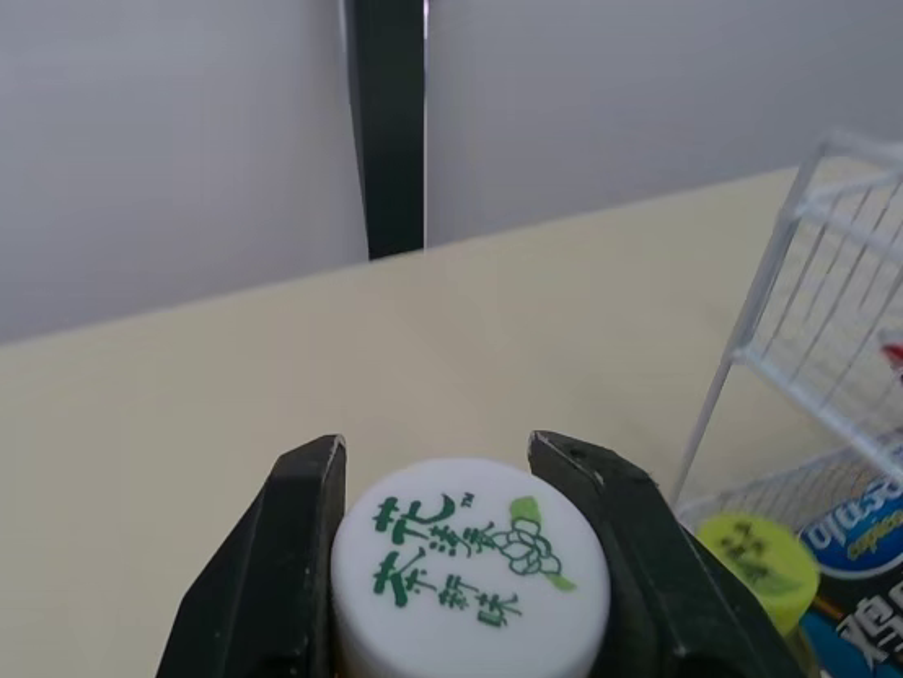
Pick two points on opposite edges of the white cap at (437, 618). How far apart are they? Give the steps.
Physical size ≈ 2.8 cm
Opposite edges: (337, 627), (607, 604)
Apparent size = sqrt((607 - 337)^2 + (627 - 604)^2) = 271 px
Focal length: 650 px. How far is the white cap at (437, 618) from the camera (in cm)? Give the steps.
Depth = focal length * physical size / apparent size = 650 * 2.8 / 271 = 6.7 cm
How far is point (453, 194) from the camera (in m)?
0.715
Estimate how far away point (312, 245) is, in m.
0.722
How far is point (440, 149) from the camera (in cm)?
67.9
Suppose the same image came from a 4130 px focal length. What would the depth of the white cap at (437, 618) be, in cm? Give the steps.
Depth = focal length * physical size / apparent size = 4130 * 2.8 / 271 = 42.7 cm
